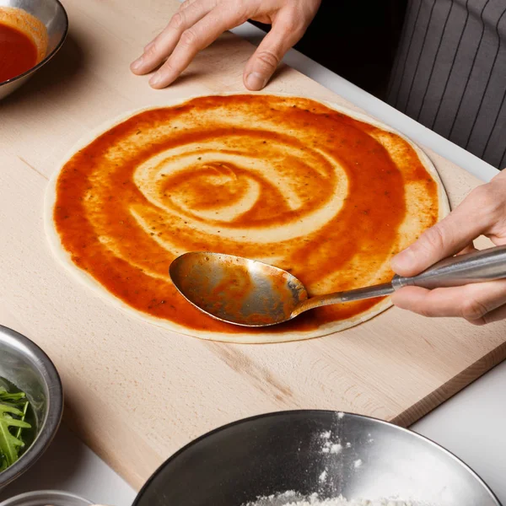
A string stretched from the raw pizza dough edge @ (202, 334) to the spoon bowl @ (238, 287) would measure 0.048m.
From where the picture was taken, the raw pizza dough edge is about 0.781m away.
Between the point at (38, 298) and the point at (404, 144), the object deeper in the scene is the point at (404, 144).
